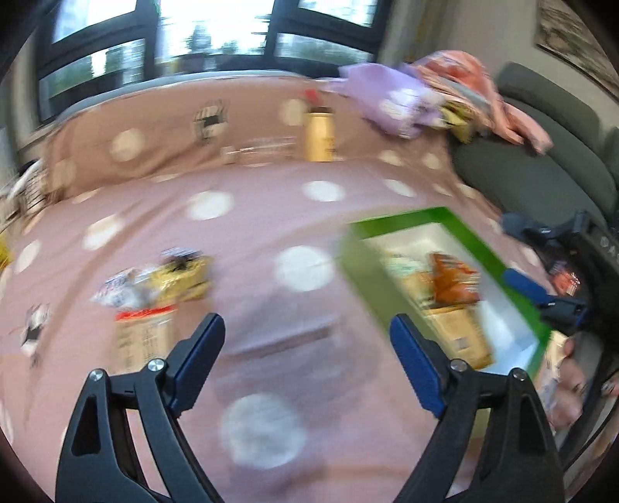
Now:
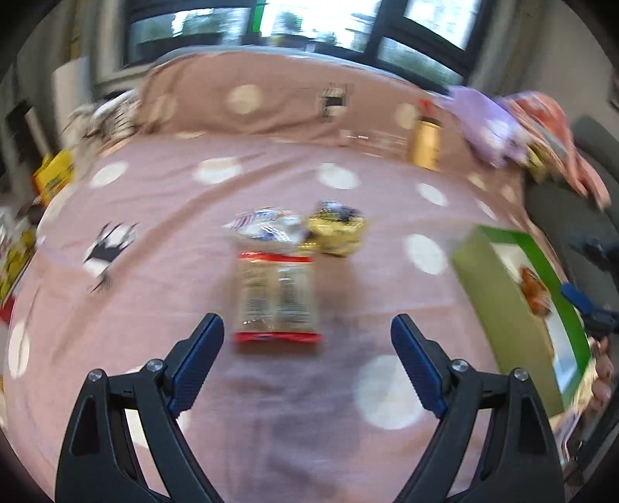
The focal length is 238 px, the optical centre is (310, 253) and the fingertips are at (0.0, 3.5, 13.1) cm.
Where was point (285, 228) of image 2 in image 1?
[133, 290]
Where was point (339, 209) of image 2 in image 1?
[175, 257]
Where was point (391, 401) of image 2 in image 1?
[263, 440]
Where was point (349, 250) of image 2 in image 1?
[202, 291]
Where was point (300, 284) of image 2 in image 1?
[159, 337]
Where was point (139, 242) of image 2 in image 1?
[52, 319]
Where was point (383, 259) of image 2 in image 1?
[247, 289]
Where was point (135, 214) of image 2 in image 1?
[47, 294]
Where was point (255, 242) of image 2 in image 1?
[114, 307]
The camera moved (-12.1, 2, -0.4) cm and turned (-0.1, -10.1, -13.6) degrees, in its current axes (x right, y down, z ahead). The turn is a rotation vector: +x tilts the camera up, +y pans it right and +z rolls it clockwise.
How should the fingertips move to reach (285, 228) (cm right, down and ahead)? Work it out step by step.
Match in image 1: (133, 290)
Lens distortion: too large to triangulate
Estimated depth ≈ 21.2 cm
Right of the camera = (x − centre x) × depth / focal length = (285 − 310) × 21.2 / 238 = -2.2 cm
Down from the camera = (y − centre y) × depth / focal length = (228 − 253) × 21.2 / 238 = -2.2 cm
Offset = (right, down, depth) − fingertips = (-2.2, -2.2, 21.2) − (0.0, 3.5, 13.1) = (-2.2, -5.7, 8.1) cm
Between the fingers? no
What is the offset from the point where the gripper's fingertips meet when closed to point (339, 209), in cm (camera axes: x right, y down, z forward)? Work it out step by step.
Match in image 1: (175, 257)
Lens distortion: too large to triangulate
Estimated depth ≈ 23.4 cm
Right of the camera = (x − centre x) × depth / focal length = (339 − 310) × 23.4 / 238 = 2.9 cm
Down from the camera = (y − centre y) × depth / focal length = (209 − 253) × 23.4 / 238 = -4.3 cm
Offset = (right, down, depth) − fingertips = (2.9, -4.3, 23.4) − (0.0, 3.5, 13.1) = (2.9, -7.8, 10.3) cm
Between the fingers? no
